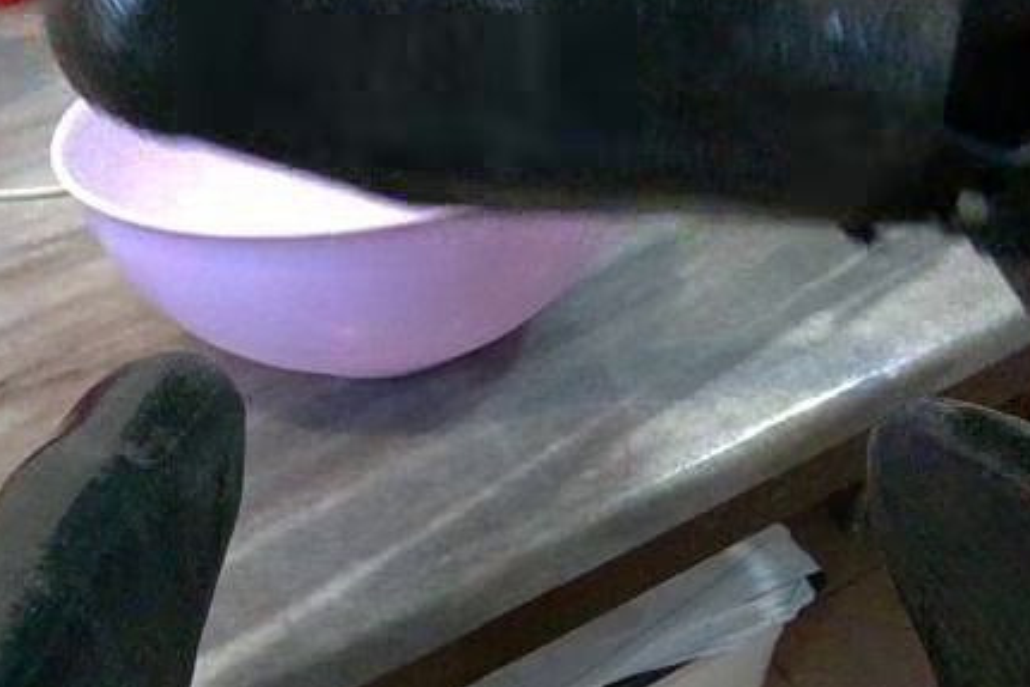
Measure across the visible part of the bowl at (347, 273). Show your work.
Physical size ≈ 10.4 cm
Edges: (82, 212), (533, 316)
Apparent size = √((533 − 82)² + (316 − 212)²) = 463 px
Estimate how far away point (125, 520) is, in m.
0.071
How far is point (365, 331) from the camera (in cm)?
21.2
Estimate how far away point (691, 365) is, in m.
0.240
